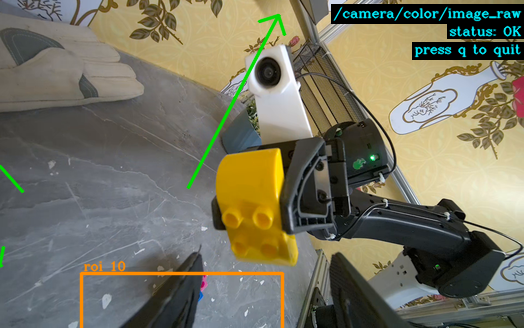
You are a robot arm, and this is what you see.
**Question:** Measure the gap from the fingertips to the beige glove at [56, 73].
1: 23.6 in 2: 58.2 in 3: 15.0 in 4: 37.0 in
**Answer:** 3: 15.0 in

